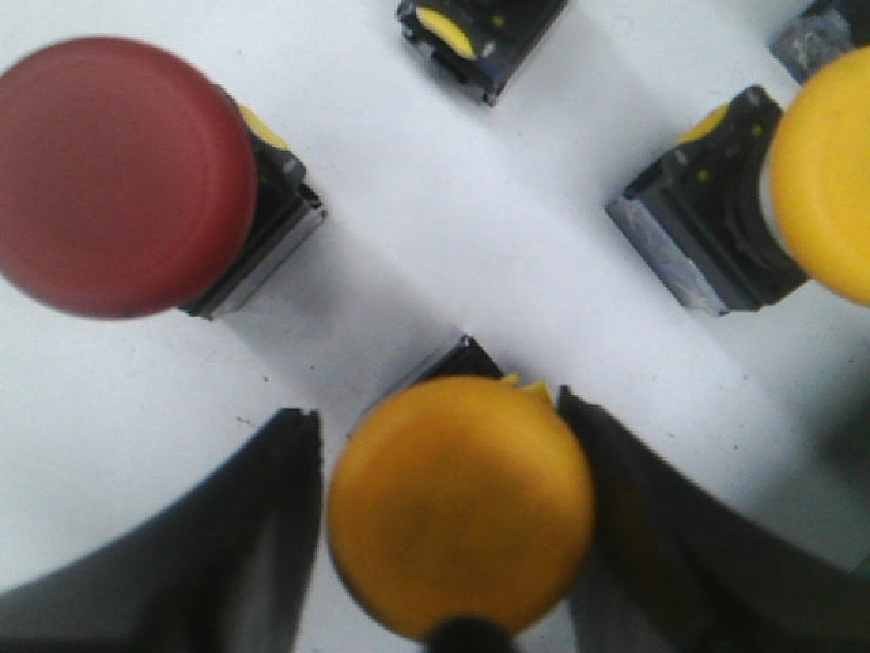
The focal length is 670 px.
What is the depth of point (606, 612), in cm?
9.2
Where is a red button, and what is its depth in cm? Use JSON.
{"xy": [128, 169], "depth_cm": 9.1}
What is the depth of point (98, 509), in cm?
16.6
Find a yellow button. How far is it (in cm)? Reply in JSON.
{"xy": [460, 516], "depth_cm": 9.2}
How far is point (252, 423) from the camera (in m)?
0.167
